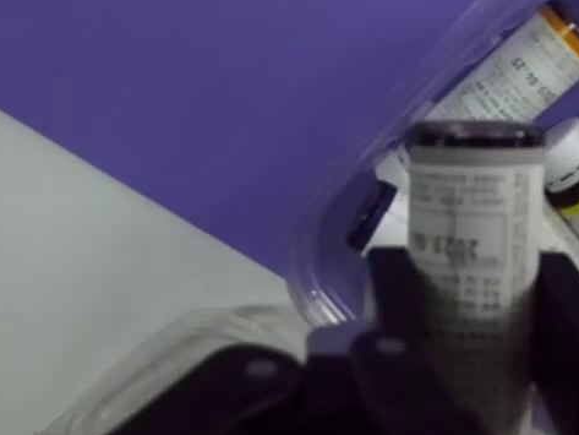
Looking at this photo, would you say the surface at (575,3) is nearer to the camera than the surface at (476,218)?
no
How far away from the viewer does the surface at (134,374) sit (m)? Leave out the unit.
0.361
How far is the surface at (575,3) to the surface at (476,218) (m)? Leave out the unit.
0.147
distance from camera to the surface at (284,419) (m)? Leave out the unit.
0.118
How far off is the surface at (49,255) from whoever took this picture (m)? Leave out the unit.
0.349
